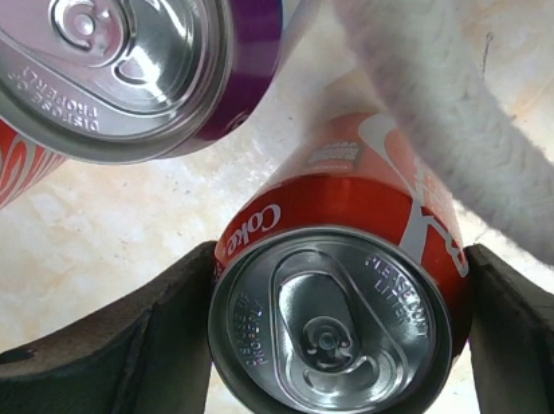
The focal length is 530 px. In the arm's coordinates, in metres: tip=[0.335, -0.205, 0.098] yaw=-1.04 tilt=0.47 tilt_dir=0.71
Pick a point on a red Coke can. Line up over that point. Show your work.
Red Coke can: at (331, 318)
Going straight down, the gripper lands at: (344, 258)
Error right in the image ≈ 0.001 m
Error up in the image ≈ 0.005 m (as if seen from straight overhead; perspective puts the point's pixel below the landing spot)
Image right, in the arm's axes = (cos(yaw), sin(yaw)) = (cos(-1.04), sin(-1.04)) = (0.506, -0.862)
Image up, in the arm's axes = (-sin(yaw), cos(yaw)) = (0.862, 0.506)
Move = error right · image right + error up · image up = 0.001 · (0.506, -0.862) + 0.005 · (0.862, 0.506) = (0.005, 0.002) m
New position = tip + move = (0.335, -0.205) + (0.005, 0.002) = (0.340, -0.203) m
Distance to move = √(0.005² + 0.002²) = 0.005 m
Lined up before moving (within 0.02 m)? 0.005 < 0.02, so yes
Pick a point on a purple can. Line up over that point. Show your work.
Purple can: at (105, 3)
Going straight down, the gripper lands at: (344, 258)
Error right in the image ≈ -0.037 m
Error up in the image ≈ 0.071 m
Image right, in the arm's axes = (cos(yaw), sin(yaw)) = (cos(-1.04), sin(-1.04)) = (0.506, -0.862)
Image up, in the arm's axes = (-sin(yaw), cos(yaw)) = (0.862, 0.506)
Move = error right · image right + error up · image up = -0.037 · (0.506, -0.862) + 0.071 · (0.862, 0.506) = (0.042, 0.068) m
New position = tip + move = (0.335, -0.205) + (0.042, 0.068) = (0.377, -0.137) m
Distance to move = √(0.042² + 0.068²) = 0.080 m
Lined up before moving (within 0.02 m)? 0.080 ≥ 0.02, so no
